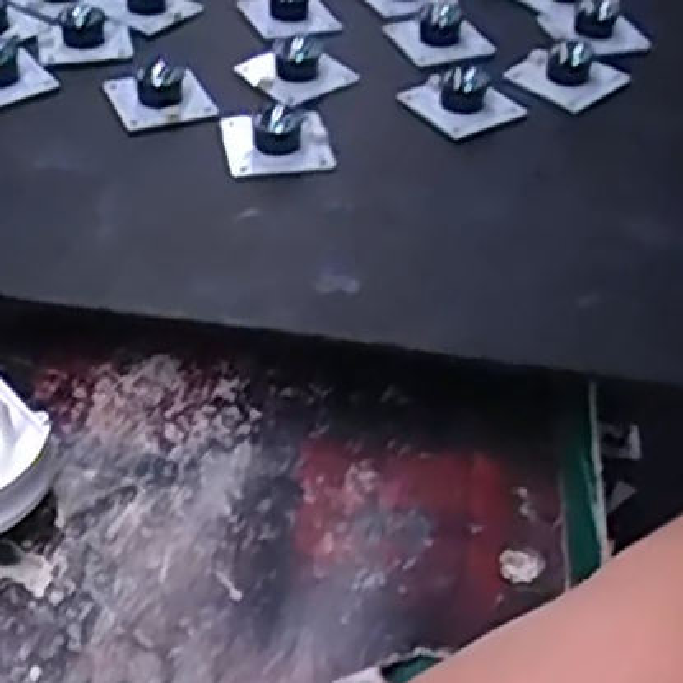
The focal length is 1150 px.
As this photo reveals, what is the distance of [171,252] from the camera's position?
44.3cm

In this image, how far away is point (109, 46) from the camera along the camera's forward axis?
56.5cm

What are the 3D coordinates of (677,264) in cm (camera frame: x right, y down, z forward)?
(13.3, -3.0, 45.9)

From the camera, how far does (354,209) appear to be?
479 millimetres

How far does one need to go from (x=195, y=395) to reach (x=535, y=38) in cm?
29.7

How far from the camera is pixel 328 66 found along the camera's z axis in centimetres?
55.1

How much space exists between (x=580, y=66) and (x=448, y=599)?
0.300 meters

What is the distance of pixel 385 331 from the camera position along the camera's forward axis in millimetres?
415

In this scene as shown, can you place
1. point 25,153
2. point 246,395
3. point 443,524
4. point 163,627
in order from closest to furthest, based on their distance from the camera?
1. point 163,627
2. point 443,524
3. point 246,395
4. point 25,153

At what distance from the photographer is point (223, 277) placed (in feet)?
1.419

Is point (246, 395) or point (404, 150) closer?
point (246, 395)

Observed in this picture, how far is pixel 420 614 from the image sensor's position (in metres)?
0.358

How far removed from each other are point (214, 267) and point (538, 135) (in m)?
0.177

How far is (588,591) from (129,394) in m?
0.218

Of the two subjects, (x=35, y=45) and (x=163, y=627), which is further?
(x=35, y=45)

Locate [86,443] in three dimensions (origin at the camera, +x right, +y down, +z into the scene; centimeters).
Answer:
(-9.2, 3.7, 41.2)

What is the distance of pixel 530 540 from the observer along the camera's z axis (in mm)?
385

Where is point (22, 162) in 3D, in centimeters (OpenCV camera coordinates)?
(-13.6, -7.6, 48.9)

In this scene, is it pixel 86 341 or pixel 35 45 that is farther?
pixel 35 45

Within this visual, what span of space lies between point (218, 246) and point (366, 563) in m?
0.143

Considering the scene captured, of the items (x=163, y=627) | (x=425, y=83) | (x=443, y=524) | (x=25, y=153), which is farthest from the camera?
(x=425, y=83)

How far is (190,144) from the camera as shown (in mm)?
508

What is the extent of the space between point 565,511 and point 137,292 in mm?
173
